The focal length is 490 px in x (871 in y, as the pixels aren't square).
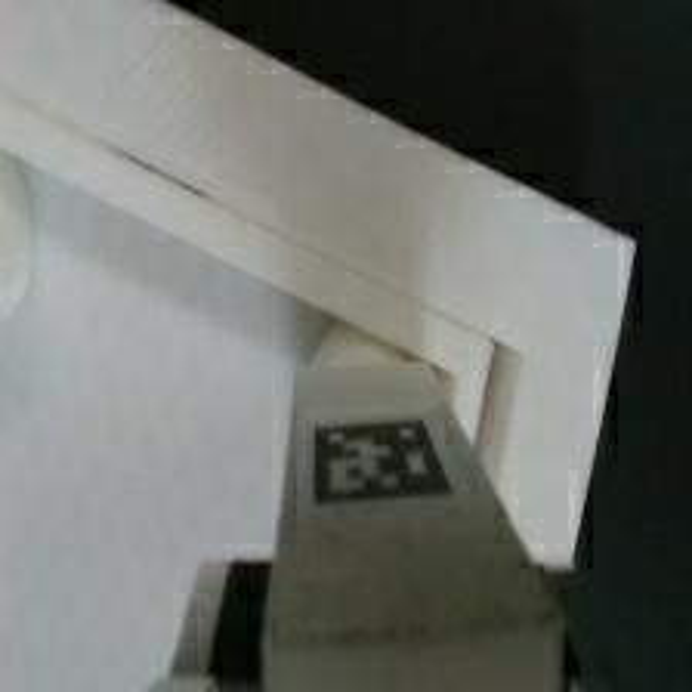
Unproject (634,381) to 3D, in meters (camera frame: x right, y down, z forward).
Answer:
(0.080, 0.007, 0.139)

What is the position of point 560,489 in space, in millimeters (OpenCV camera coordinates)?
(50, 20, 117)

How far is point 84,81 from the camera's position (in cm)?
11.1

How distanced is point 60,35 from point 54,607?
10.0cm

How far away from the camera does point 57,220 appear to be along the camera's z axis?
14.0 cm

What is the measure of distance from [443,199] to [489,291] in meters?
0.016

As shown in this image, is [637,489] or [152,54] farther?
[637,489]

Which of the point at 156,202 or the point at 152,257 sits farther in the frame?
the point at 152,257

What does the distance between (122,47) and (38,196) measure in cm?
4.9

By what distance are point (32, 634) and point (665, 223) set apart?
0.201m

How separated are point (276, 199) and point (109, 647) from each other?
0.103 meters

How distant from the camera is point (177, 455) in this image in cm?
14.6

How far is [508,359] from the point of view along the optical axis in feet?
0.376

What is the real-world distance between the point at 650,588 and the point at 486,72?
98 mm

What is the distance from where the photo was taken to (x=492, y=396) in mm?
116

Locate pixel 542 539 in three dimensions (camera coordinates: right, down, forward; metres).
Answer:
(0.046, 0.027, 0.119)

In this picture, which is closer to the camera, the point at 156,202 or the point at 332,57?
the point at 156,202

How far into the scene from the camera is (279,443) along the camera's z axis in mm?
145

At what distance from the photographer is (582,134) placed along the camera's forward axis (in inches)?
5.21

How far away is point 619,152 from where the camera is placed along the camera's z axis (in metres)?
0.132

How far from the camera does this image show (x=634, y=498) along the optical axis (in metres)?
0.142
